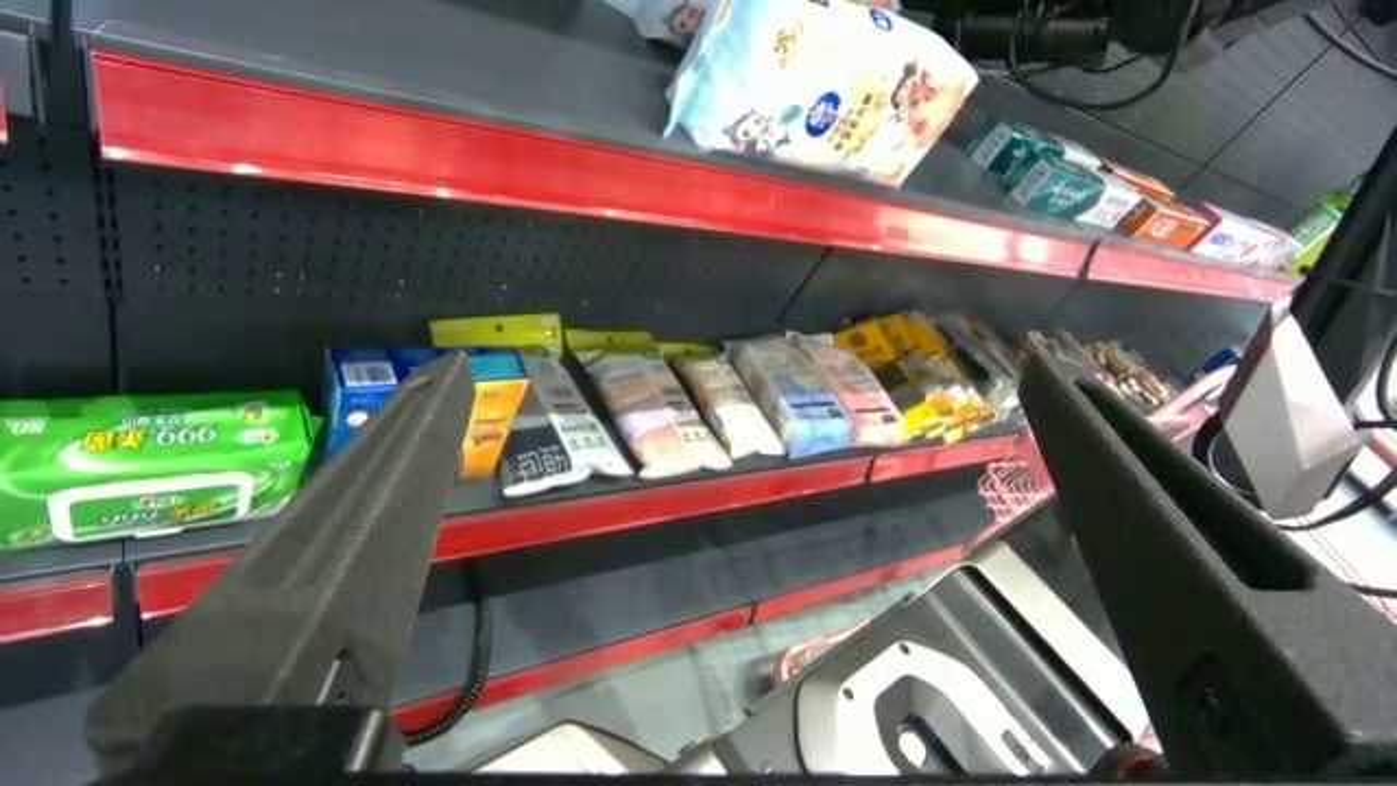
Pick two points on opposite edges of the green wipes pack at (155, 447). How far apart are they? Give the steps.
Real span ≈ 10.9 cm
Edges: (153, 396), (159, 532)
Span in pixels = √((159 - 153)² + (532 - 396)²) = 136 px
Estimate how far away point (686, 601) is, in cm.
126.6
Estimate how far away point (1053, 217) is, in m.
0.782
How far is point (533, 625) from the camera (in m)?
1.100
